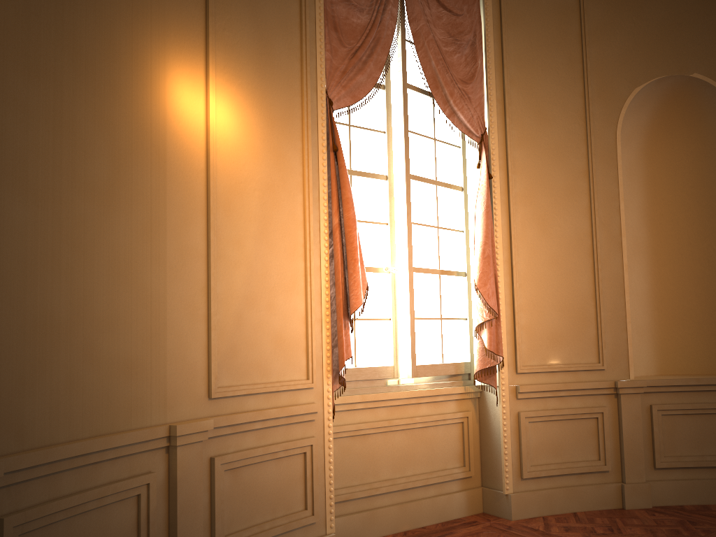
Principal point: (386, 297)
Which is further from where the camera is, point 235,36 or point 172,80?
point 235,36

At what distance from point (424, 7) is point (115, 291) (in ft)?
9.70

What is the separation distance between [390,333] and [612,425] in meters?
1.75

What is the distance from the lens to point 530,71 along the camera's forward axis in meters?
4.50

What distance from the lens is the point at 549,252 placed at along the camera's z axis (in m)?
4.42

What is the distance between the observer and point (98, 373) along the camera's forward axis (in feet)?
7.54

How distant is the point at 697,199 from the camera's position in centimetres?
493

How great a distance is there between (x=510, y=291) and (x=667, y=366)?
162 centimetres

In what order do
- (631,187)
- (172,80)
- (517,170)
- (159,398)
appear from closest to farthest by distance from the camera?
(159,398) → (172,80) → (517,170) → (631,187)

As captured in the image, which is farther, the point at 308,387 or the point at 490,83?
the point at 490,83

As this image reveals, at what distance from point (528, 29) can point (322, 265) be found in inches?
97.7

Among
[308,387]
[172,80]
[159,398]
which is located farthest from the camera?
[308,387]

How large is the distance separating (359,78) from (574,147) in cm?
174

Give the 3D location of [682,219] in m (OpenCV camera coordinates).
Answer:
(2.38, -0.63, 4.98)

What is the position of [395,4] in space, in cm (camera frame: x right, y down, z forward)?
(6, -190, 403)

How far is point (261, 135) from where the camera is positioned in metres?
3.22

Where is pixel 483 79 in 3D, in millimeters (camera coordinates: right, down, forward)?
(684, -1537, 4376)

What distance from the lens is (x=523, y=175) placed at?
14.5ft

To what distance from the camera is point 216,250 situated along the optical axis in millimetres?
2899

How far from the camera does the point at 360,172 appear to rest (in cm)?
401

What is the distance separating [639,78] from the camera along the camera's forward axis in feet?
15.2

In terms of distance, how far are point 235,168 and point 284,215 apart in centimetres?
38

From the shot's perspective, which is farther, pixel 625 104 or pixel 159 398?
pixel 625 104
